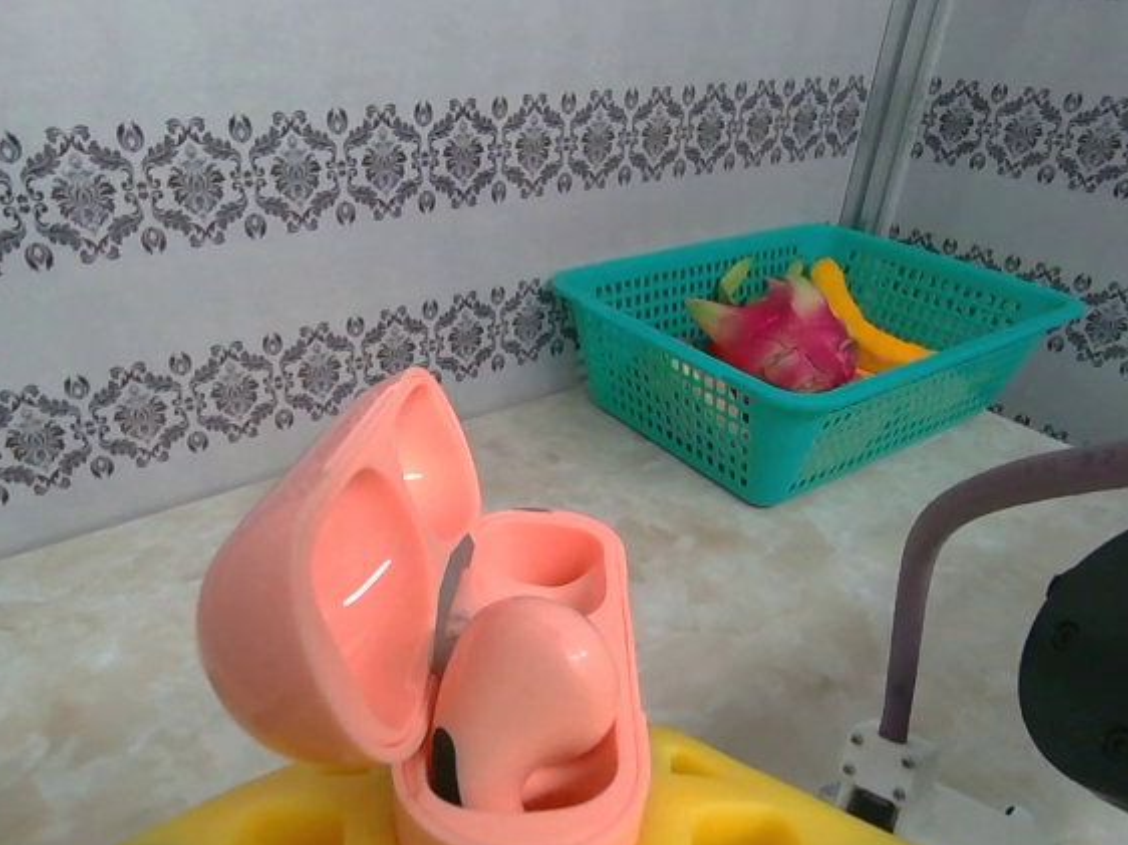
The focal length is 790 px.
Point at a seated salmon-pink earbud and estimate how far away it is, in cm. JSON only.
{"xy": [526, 701], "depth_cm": 6.1}
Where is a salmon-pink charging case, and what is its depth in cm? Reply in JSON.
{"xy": [320, 591], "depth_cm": 5.9}
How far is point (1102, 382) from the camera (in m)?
0.671
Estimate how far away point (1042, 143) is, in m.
0.658
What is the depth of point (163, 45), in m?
0.411
